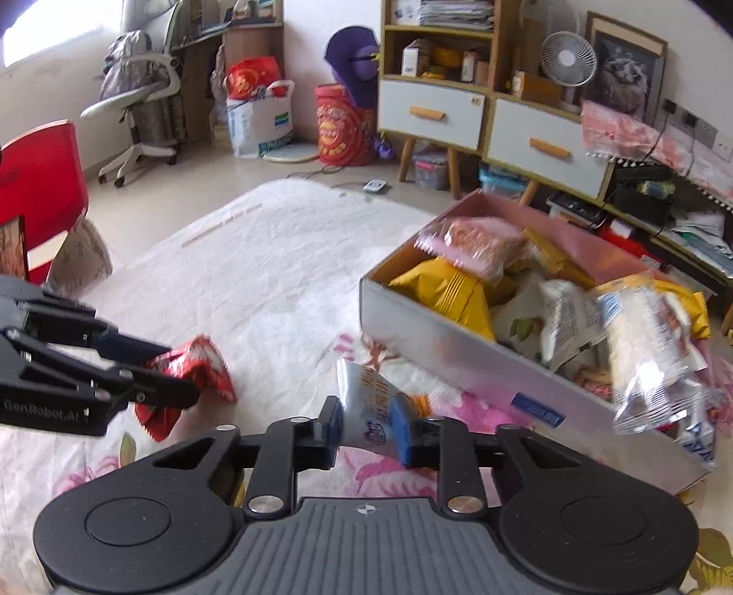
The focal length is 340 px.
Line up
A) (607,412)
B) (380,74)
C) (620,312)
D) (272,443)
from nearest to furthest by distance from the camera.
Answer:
(272,443), (607,412), (620,312), (380,74)

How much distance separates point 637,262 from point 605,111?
2.662 ft

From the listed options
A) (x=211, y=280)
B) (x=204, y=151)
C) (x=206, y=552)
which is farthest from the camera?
(x=204, y=151)

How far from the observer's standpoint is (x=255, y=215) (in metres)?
0.360

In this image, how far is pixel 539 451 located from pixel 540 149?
100.7 centimetres

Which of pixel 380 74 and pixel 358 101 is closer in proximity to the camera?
pixel 380 74

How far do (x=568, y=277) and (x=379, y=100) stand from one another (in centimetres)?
107.6

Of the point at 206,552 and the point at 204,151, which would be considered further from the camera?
the point at 204,151

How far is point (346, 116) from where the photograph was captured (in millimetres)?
1159

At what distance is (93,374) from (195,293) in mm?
171

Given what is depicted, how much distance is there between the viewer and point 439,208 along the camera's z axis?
1.066m

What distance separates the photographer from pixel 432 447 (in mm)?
88

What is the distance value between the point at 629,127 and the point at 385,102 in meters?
0.790

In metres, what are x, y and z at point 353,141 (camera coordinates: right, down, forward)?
(-0.060, -0.739, 1.237)

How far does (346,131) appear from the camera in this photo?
120.8 cm

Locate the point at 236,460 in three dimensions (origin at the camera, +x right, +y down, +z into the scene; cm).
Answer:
(-3.4, 3.5, 7.8)

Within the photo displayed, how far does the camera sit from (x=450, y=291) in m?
0.193

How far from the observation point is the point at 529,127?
77.6 centimetres

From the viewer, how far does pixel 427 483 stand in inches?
6.43

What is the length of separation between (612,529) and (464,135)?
43.34 inches

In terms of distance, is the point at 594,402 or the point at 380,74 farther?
the point at 380,74

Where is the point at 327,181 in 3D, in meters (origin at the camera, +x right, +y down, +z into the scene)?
(-0.153, -0.540, 1.206)

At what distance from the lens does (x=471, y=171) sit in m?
1.078
